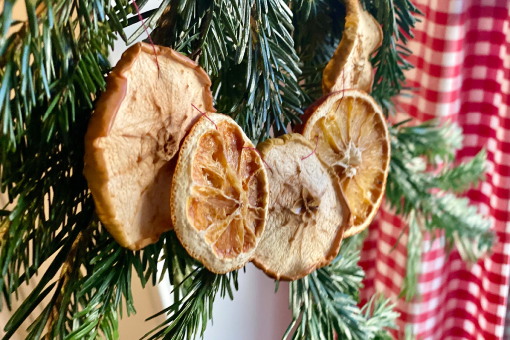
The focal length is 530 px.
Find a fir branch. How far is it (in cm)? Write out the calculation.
Pixel: (427, 195)
Edges: (421, 125), (448, 250)
Apparent size = sqrt((448 - 421)**2 + (250 - 125)**2) = 128 px
Physical size ~ 6.0 cm
Distance = focal length * physical size / apparent size = 530 * 6.0 / 128 = 24.8 cm
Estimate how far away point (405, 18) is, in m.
0.239
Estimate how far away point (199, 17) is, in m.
0.174
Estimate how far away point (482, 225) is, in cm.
24.2
